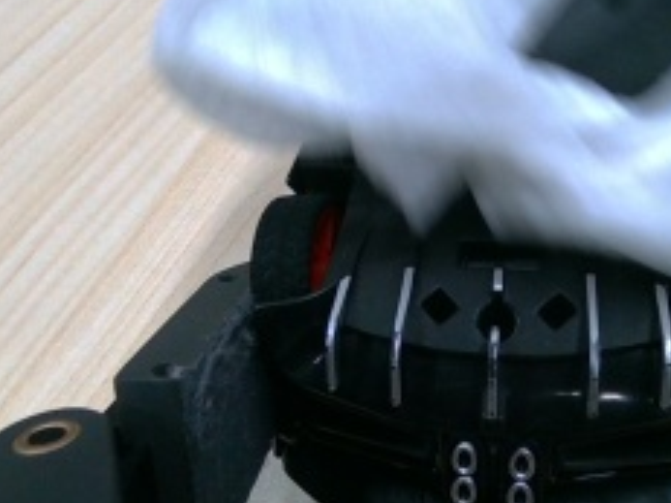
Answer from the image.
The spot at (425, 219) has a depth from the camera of 75 millimetres.
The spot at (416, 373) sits 70 millimetres from the camera.
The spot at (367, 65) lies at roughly 63 millimetres from the camera.
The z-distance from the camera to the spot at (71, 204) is 169 millimetres.
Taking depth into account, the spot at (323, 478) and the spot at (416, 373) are 22 millimetres apart.
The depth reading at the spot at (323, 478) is 83 millimetres.
